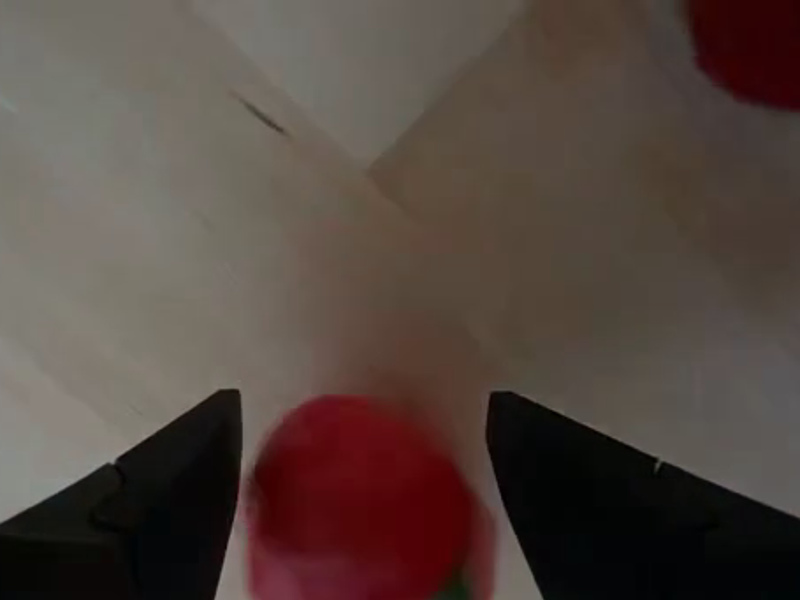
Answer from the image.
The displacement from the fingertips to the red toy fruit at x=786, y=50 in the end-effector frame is five centimetres to the right, six centimetres up and one centimetre back.
